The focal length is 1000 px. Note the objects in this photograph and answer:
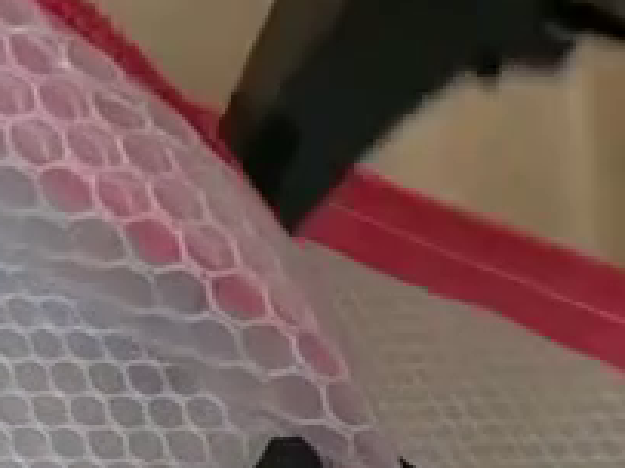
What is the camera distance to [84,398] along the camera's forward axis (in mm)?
141

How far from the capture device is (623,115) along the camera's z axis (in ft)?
0.910

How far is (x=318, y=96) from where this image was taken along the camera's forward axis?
13.1 cm

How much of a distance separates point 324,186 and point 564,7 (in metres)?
0.038

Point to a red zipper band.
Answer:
(601,287)

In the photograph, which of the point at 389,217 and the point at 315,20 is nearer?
the point at 315,20

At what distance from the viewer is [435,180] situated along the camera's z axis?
0.244 m

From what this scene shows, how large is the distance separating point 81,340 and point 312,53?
0.172 ft

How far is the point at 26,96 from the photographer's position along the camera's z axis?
0.112 metres

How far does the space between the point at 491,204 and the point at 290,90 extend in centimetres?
12.7

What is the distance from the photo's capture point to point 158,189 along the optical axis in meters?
0.111

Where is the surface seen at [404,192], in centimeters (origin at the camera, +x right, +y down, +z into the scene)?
(2.0, -0.9, 22.3)

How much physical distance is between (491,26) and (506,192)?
0.428ft

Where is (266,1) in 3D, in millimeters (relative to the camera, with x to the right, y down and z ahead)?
(-12, -54, 240)

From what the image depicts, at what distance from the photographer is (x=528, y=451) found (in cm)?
20.3

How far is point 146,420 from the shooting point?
0.141 meters
